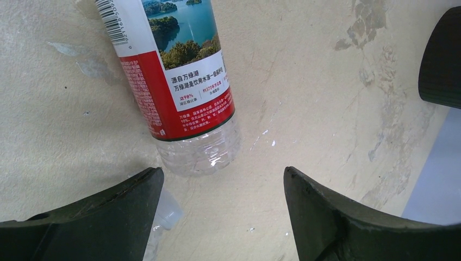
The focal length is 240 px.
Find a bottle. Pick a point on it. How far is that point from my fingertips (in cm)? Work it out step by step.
Where the fingertips would meet: at (222, 171), depth ≈ 14.8 cm
Bottle: at (162, 32), depth ≈ 11.5 cm
Forward = object depth - fingertip depth = 11.5 - 14.8 = -3.3 cm
Right of the fingertips ≈ -2.8 cm
Down from the fingertips ≈ -7.4 cm
Distance = √(forward² + right² + down²) = √((-3.3)² + (-2.8)² + (-7.4)²) = 8.6 cm
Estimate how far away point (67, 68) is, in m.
0.148
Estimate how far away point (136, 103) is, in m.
0.177
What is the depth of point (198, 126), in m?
0.141
